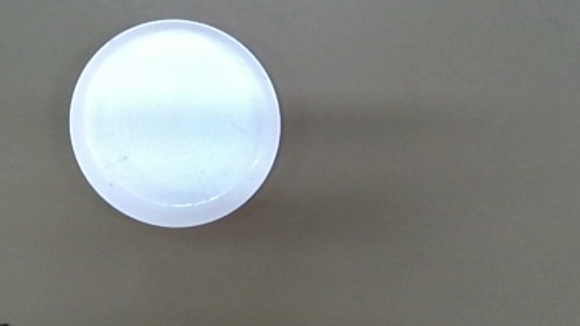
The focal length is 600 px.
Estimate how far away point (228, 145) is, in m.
0.542
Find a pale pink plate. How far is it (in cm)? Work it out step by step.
Pixel: (176, 124)
Opposite edges: (100, 48), (249, 198)
Size in the image = √((249 − 100)² + (198 − 48)²) = 211 px
True size ≈ 18.5 cm
Distance = focal length × true size / size in the image = 600 × 18.5 / 211 = 52.6 cm
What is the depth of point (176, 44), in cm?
52.4
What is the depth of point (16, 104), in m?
0.539
